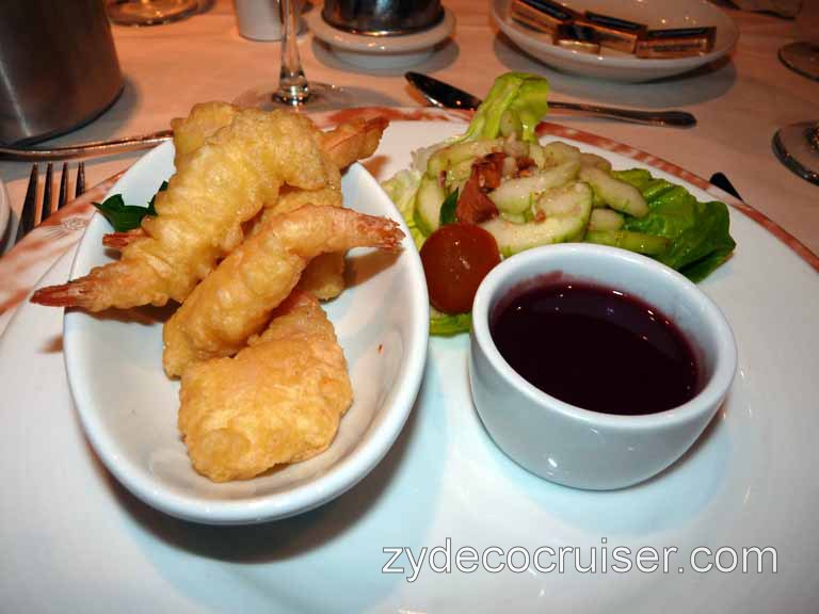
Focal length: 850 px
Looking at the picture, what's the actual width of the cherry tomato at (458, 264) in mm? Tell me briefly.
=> About 24 millimeters.
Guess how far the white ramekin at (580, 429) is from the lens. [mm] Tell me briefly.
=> About 229 millimeters from the camera.
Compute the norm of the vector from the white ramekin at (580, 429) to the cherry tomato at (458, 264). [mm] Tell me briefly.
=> Roughly 89 millimeters.
